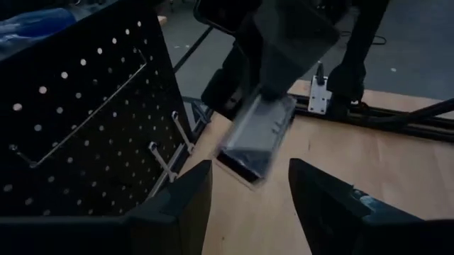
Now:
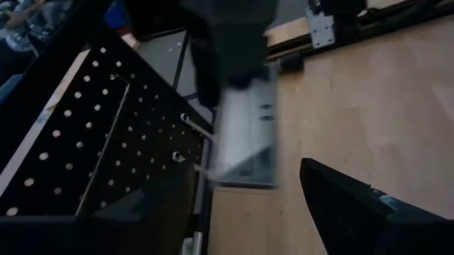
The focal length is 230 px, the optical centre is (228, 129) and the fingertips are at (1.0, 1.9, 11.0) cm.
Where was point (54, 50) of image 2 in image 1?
[109, 13]
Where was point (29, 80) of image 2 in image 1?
[77, 27]
